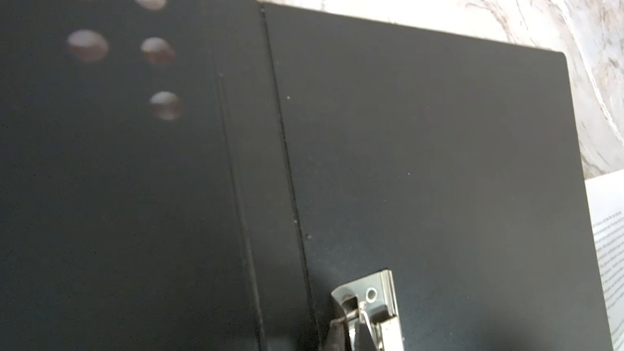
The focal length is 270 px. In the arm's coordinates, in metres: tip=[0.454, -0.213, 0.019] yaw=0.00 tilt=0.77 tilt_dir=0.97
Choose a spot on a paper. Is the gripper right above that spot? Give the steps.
Paper: pixel (612, 189)
Going straight down, the gripper lands at: (337, 338)
Gap right in the picture ≈ 0.285 m
Gap up in the picture ≈ 0.073 m
Picture right, in the arm's axes = (cos(yaw), sin(yaw)) = (cos(0.00), sin(0.00)) = (1.000, 0.000)
Picture up, in the arm's axes = (-sin(yaw), cos(yaw)) = (0.000, 1.000)
Move = gap right × picture right + gap up × picture up = 0.285 × (1.000, 0.000) + 0.073 × (0.000, 1.000) = (0.285, 0.073) m
Goal = tip + move = (0.454, -0.213) + (0.285, 0.073) = (0.739, -0.140) m
Length of the move = √(0.285² + 0.073²) = 0.294 m
Lined up (within 0.02 m)? 0.294 ≥ 0.02, so no
